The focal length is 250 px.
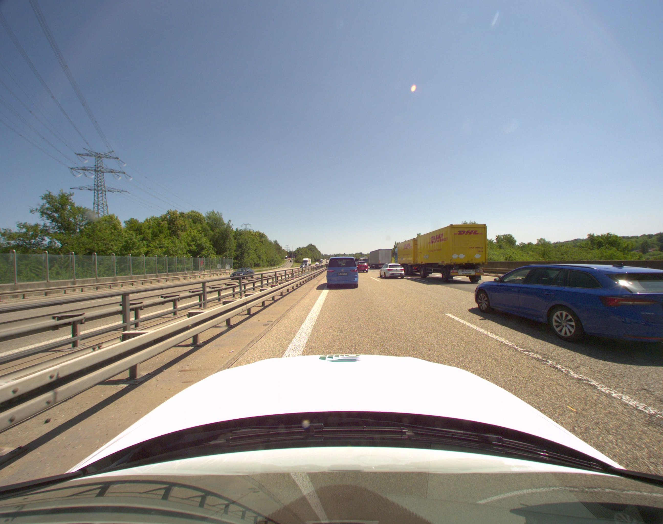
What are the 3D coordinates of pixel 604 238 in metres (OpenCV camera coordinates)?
(79.44, -6.31, 73.46)

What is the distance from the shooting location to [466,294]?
11565mm

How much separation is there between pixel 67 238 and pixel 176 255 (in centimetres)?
1553

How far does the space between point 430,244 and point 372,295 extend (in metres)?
11.9

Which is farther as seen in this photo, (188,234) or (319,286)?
(188,234)

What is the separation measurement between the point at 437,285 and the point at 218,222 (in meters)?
51.7

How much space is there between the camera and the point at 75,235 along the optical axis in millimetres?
42944

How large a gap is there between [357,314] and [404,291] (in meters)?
6.12

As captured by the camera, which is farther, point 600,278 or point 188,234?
point 188,234

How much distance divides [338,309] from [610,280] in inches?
243

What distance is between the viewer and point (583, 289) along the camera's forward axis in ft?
14.6

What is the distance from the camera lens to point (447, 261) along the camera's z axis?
57.9 ft

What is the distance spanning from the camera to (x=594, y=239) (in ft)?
244

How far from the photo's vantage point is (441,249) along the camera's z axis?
18588mm

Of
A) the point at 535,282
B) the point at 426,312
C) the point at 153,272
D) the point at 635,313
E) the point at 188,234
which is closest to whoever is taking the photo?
the point at 635,313

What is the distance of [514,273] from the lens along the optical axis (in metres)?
6.33

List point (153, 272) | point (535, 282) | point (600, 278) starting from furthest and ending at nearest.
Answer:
1. point (153, 272)
2. point (535, 282)
3. point (600, 278)

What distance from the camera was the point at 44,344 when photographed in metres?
5.48

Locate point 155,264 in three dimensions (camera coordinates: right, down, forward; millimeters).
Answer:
(-23657, 548, 32526)

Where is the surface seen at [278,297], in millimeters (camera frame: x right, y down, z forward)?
(-2479, 1567, 10741)

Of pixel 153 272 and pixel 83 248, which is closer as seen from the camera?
pixel 153 272

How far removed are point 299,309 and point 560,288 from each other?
6683 millimetres

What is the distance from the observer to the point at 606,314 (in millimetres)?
4009
